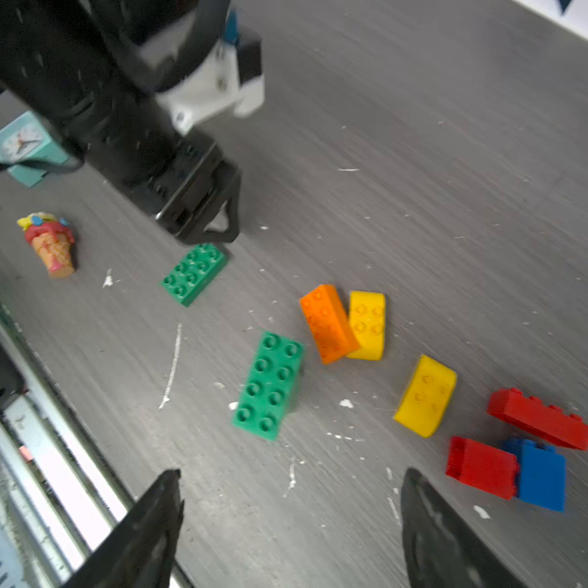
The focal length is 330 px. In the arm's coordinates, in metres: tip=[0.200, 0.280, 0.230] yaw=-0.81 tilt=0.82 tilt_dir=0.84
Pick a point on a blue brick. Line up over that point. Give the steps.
Blue brick: pixel (543, 464)
Where the gripper would land: (318, 444)
Offset right in the picture ≈ 0.174 m
Offset up in the picture ≈ -0.011 m
Picture right, in the arm's axes = (cos(yaw), sin(yaw)) = (cos(-0.81), sin(-0.81)) = (0.689, -0.724)
Picture up, in the arm's axes = (-sin(yaw), cos(yaw)) = (0.724, 0.689)
Move = offset right * picture right + offset up * picture up = 0.174 * (0.689, -0.724) + (-0.011) * (0.724, 0.689) = (0.112, -0.134) m
Target = tip + move = (0.200, 0.280) + (0.112, -0.134) = (0.312, 0.146) m
Distance to move = sqrt(0.112^2 + (-0.134)^2) = 0.175 m
Lined up before moving (within 0.02 m)? 0.175 >= 0.02, so no
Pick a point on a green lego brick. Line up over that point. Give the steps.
Green lego brick: pixel (265, 395)
Where the gripper would land: (318, 444)
Offset right in the picture ≈ -0.033 m
Offset up in the picture ≈ 0.033 m
Picture right, in the arm's axes = (cos(yaw), sin(yaw)) = (cos(-0.81), sin(-0.81)) = (0.689, -0.724)
Picture up, in the arm's axes = (-sin(yaw), cos(yaw)) = (0.724, 0.689)
Move = offset right * picture right + offset up * picture up = -0.033 * (0.689, -0.724) + 0.033 * (0.724, 0.689) = (0.001, 0.047) m
Target = tip + move = (0.200, 0.280) + (0.001, 0.047) = (0.201, 0.327) m
Distance to move = sqrt(0.001^2 + 0.047^2) = 0.047 m
Lined up before moving (within 0.02 m)? 0.047 >= 0.02, so no
